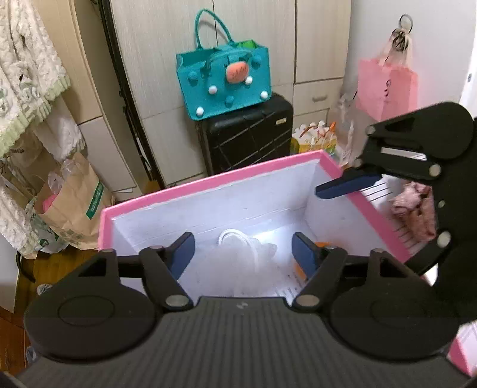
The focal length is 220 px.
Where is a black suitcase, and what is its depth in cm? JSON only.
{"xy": [255, 134], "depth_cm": 78.4}
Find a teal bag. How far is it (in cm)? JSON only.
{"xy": [224, 78], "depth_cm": 63.8}
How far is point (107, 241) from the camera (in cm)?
14.5
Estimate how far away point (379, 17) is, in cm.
64.6
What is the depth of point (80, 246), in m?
0.746
